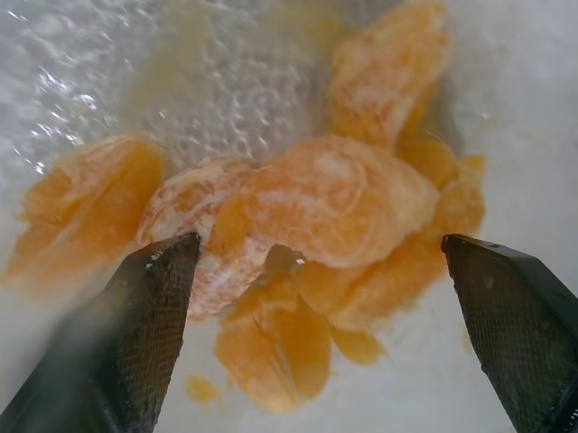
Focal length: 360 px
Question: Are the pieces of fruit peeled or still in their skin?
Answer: The fruit is peeled and split into segments.

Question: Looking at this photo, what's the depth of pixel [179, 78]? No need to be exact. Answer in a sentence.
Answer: Its depth is about 108mm.

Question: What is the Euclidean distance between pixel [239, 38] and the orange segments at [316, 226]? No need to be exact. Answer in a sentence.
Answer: I get 64mm.

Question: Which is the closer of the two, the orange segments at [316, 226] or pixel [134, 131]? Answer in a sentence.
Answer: It looks like the orange segments at [316, 226] is nearer.

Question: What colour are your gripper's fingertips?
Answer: They are black or very dark grey.

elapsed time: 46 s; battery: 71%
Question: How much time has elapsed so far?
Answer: 46 seconds have elapsed.

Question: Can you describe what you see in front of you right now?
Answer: I see a loose pile of peeled citrus segments, some of them torn or squashed, on a pale surface. Behind them is some shiny, bumpy clear material that looks like plastic. The dark tips of my gripper come in from the left and right lower edges.

